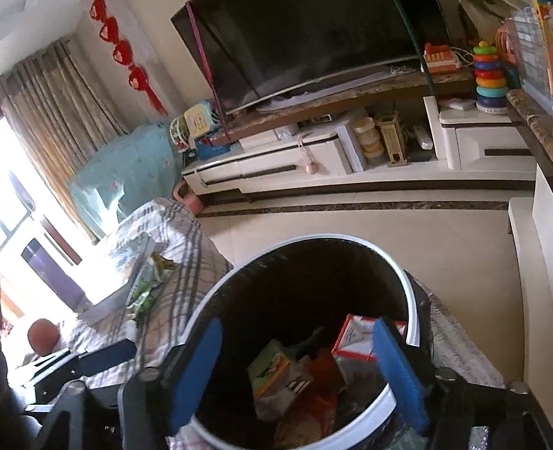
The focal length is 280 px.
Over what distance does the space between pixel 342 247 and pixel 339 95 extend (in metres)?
0.918

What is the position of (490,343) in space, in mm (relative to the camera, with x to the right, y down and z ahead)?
(497, 269, 454)

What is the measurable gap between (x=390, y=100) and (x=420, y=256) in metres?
0.550

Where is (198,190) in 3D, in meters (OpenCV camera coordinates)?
(-0.514, -0.228, 1.751)

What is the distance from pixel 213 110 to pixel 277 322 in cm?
149.6

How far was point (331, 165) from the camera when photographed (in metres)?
1.133

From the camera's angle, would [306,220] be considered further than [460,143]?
Yes

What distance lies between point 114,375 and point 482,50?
3.868 feet

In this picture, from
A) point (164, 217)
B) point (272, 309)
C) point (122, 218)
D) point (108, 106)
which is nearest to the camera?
point (272, 309)

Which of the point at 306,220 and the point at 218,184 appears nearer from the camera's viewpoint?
the point at 306,220

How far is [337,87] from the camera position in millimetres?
1005

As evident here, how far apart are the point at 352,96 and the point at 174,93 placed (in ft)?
4.531

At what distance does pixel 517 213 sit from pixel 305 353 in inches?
28.57

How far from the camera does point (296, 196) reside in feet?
4.540

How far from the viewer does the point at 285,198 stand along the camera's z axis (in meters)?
1.426

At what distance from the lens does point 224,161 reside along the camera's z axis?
4.747 ft

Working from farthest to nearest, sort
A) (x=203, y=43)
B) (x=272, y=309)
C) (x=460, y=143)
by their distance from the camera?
(x=203, y=43)
(x=460, y=143)
(x=272, y=309)

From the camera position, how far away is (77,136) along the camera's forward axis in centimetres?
191.8

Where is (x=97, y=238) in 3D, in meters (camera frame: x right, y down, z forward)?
(-1.555, 0.084, 2.029)

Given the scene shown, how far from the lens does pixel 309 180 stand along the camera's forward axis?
1240 mm

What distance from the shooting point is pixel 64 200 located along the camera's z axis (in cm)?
184.4

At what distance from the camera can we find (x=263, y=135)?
127.8 cm

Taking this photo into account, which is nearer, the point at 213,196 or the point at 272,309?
the point at 272,309
